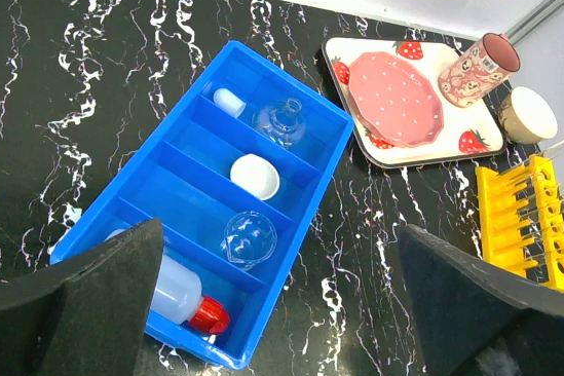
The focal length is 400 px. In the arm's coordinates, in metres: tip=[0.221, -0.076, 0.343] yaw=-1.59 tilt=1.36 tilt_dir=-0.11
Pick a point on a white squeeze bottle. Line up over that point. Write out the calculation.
White squeeze bottle: at (179, 301)
Where the gripper would land: (173, 322)
Error right in the picture ≈ 0.003 m
Error up in the picture ≈ 0.019 m
Picture right, in the arm's axes = (cos(yaw), sin(yaw)) = (cos(-1.59), sin(-1.59)) = (-0.019, -1.000)
Picture up, in the arm's axes = (-sin(yaw), cos(yaw)) = (1.000, -0.019)
Move = error right × picture right + error up × picture up = 0.003 × (-0.019, -1.000) + 0.019 × (1.000, -0.019) = (0.019, -0.003) m
Target = tip + move = (0.221, -0.076) + (0.019, -0.003) = (0.240, -0.079) m
Distance to move = √(0.019² + (-0.003)²) = 0.019 m
Lined up already (within 0.02 m)? 0.019 < 0.02, so yes
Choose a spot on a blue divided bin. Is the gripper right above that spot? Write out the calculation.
Blue divided bin: at (175, 181)
Where the gripper would land: (173, 322)
Error right in the picture ≈ -0.014 m
Error up in the picture ≈ 0.169 m
Picture right, in the arm's axes = (cos(yaw), sin(yaw)) = (cos(-1.59), sin(-1.59)) = (-0.019, -1.000)
Picture up, in the arm's axes = (-sin(yaw), cos(yaw)) = (1.000, -0.019)
Move = error right × picture right + error up × picture up = -0.014 × (-0.019, -1.000) + 0.169 × (1.000, -0.019) = (0.169, 0.011) m
Target = tip + move = (0.221, -0.076) + (0.169, 0.011) = (0.390, -0.065) m
Distance to move = √(0.169² + 0.011²) = 0.169 m
Lined up (within 0.02 m)? 0.169 ≥ 0.02, so no
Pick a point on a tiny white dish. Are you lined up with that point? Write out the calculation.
Tiny white dish: at (255, 174)
Where the gripper would land: (173, 322)
Error right in the picture ≈ 0.082 m
Error up in the picture ≈ 0.190 m
Picture right, in the arm's axes = (cos(yaw), sin(yaw)) = (cos(-1.59), sin(-1.59)) = (-0.019, -1.000)
Picture up, in the arm's axes = (-sin(yaw), cos(yaw)) = (1.000, -0.019)
Move = error right × picture right + error up × picture up = 0.082 × (-0.019, -1.000) + 0.190 × (1.000, -0.019) = (0.188, -0.086) m
Target = tip + move = (0.221, -0.076) + (0.188, -0.086) = (0.409, -0.162) m
Distance to move = √(0.188² + (-0.086)²) = 0.207 m
Lined up (within 0.02 m)? 0.207 ≥ 0.02, so no
